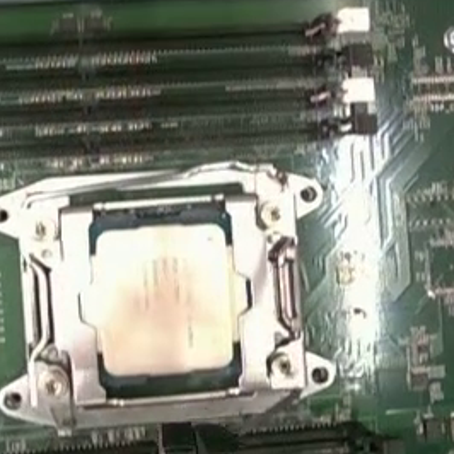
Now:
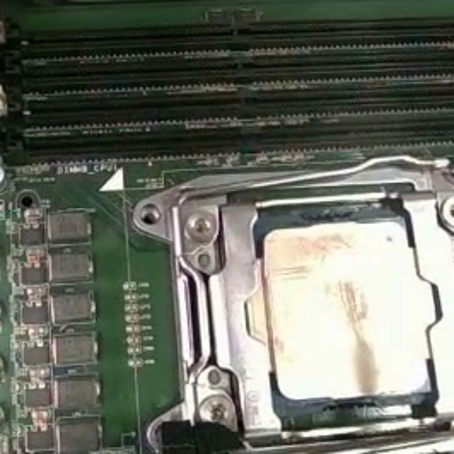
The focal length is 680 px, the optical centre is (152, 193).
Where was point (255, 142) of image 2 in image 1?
[100, 145]
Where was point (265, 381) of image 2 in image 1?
[94, 359]
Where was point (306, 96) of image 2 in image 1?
[147, 103]
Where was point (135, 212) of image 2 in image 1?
out of view
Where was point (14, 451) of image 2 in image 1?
out of view
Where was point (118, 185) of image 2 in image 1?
out of view
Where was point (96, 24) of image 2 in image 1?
out of view
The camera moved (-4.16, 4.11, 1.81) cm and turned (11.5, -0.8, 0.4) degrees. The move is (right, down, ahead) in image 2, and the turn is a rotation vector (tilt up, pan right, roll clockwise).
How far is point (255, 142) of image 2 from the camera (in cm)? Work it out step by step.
In image 1: (100, 145)
Lens distortion: small
With the camera's turn undone = (100, 145) rotated by (-11.5, 0.8, -0.4) degrees = (109, 282)
Shift in x = 109 - 255 = -146 px
Pixels from centre = 109 - 152 = -43 px
Depth = (focal length * move right - pixels from centre * move ahead) / shift = (680 * (-4.16) - (-43) * 1.81) / (-146) = (-2828.8 - (-77.83)) / (-146) = -2750.97 / (-146) = 18.8 cm
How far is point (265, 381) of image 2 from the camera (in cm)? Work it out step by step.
In image 1: (94, 359)
Lens distortion: small
With the camera's turn undone = (94, 359) rotated by (-11.5, 0.8, -0.4) degrees = (101, 513)
Shift in x = 101 - 265 = -164 px
Pixels from centre = 101 - 152 = -51 px
Depth = (focal length * move right - pixels from centre * move ahead) / shift = (680 * (-4.16) - (-51) * 1.81) / (-164) = (-2828.8 - (-92.31)) / (-164) = -2736.49 / (-164) = 16.7 cm
